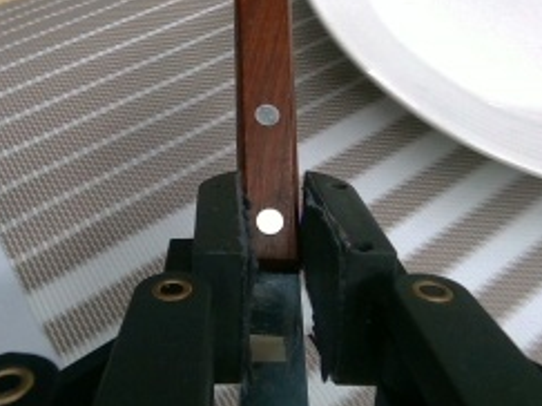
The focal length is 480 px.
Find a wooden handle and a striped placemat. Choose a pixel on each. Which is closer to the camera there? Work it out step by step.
Wooden handle: at (266, 157), depth ~ 9.8 cm
Striped placemat: at (81, 74), depth ~ 19.0 cm
Comparison: 9.8 < 19.0
Closer to the camera: wooden handle
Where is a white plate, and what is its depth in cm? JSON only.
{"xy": [520, 21], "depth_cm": 21.5}
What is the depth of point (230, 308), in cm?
7.5
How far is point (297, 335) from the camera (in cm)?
8.7
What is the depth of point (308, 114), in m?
0.19
